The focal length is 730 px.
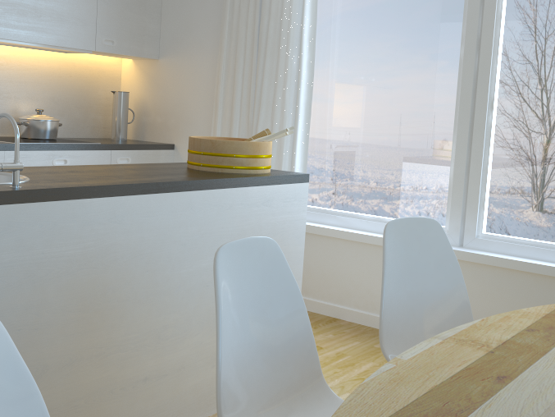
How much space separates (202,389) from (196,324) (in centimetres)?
28

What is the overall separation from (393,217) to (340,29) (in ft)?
3.89

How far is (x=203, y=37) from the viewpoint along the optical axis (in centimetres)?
493

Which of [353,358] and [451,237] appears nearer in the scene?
[353,358]

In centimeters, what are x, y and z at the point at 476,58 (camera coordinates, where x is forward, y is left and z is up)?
(396, -108, 81)

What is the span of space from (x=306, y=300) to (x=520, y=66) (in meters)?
1.87

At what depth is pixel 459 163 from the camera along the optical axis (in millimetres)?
4028

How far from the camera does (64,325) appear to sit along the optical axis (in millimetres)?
2247

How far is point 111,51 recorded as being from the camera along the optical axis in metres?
4.81

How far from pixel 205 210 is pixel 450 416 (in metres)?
1.62

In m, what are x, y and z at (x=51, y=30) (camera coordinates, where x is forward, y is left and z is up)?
(4.39, 1.41, 1.10)

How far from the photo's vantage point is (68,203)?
7.20 ft

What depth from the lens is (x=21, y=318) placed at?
2.11 metres

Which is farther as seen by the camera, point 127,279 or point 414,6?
point 414,6

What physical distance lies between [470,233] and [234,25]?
2.00 metres

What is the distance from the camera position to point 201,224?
2724 millimetres

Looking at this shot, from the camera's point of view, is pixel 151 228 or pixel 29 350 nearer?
pixel 29 350

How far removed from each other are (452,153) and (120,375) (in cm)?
235

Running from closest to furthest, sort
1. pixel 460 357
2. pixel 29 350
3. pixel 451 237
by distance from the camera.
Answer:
pixel 460 357
pixel 29 350
pixel 451 237

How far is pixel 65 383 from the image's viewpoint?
228 centimetres

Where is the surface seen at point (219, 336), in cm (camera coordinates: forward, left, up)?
(165, 13, -29)

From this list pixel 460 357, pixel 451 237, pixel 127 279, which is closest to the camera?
pixel 460 357

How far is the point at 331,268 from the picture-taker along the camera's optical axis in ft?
14.7
